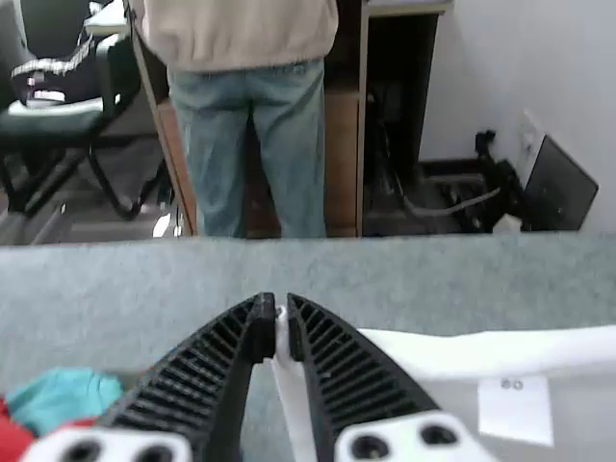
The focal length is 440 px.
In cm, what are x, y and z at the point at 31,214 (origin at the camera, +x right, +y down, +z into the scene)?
(-104.8, -5.1, 172.9)

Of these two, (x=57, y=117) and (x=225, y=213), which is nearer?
(x=225, y=213)

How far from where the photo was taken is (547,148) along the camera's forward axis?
53.18 inches

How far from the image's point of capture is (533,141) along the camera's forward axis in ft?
4.75

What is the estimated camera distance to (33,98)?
1.53m

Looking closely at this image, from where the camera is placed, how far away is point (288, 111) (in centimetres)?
88.1

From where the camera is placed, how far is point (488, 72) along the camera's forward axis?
1552 mm

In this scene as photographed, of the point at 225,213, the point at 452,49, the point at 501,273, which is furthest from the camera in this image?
the point at 452,49

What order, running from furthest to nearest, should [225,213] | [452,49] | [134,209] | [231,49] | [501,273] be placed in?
[134,209]
[452,49]
[225,213]
[231,49]
[501,273]

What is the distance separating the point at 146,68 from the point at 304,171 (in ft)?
1.49

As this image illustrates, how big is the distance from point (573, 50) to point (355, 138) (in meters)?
0.67

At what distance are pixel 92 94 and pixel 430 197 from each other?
1.30 metres

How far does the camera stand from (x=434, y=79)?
5.230 feet

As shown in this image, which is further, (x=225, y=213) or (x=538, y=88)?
(x=538, y=88)

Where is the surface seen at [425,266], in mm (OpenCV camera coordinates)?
(137, 42, 469)

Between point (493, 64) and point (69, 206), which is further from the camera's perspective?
point (69, 206)

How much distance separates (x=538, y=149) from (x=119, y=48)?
4.437 feet

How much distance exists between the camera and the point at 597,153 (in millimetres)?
1158

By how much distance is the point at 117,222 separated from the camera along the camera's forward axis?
5.764 feet

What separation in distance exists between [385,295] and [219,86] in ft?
1.91

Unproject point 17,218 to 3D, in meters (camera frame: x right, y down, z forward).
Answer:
(-1.120, -0.033, 1.758)

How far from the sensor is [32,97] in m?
1.53

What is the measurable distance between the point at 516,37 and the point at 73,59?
4.879ft
